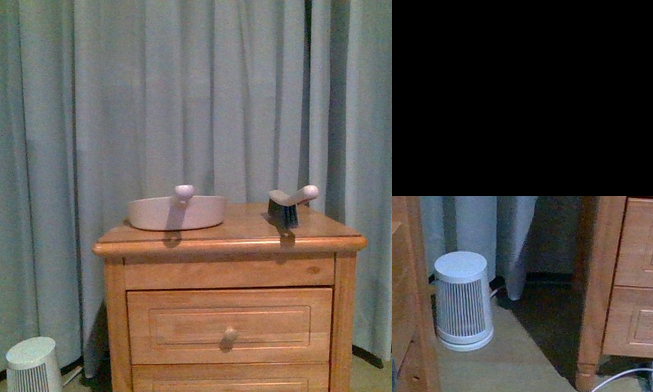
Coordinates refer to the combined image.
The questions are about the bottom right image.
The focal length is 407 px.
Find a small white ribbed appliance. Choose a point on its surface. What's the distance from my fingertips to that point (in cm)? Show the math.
Where the fingertips would meet: at (555, 371), depth ≈ 10.2 cm
Small white ribbed appliance: at (464, 300), depth ≈ 86.3 cm
Forward = object depth - fingertip depth = 86.3 - 10.2 = 76.1 cm
Right of the fingertips ≈ -12.5 cm
Down from the fingertips ≈ 0.9 cm
Distance = sqrt(forward^2 + right^2 + down^2) = sqrt(76.1^2 + (-12.5)^2 + 0.9^2) = 77.1 cm
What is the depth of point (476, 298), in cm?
87.5
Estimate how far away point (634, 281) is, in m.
0.64
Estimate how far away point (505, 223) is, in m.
0.96
